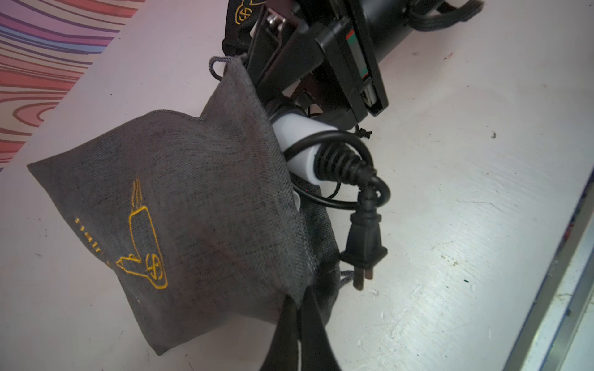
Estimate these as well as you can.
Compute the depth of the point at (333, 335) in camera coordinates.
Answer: roughly 19.2 centimetres
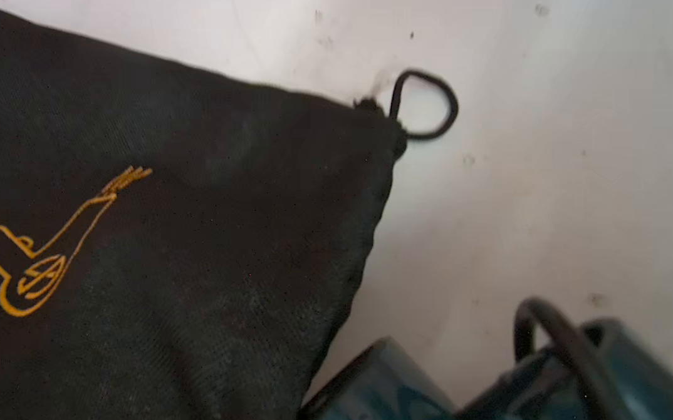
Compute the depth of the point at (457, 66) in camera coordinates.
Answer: roughly 21.8 centimetres
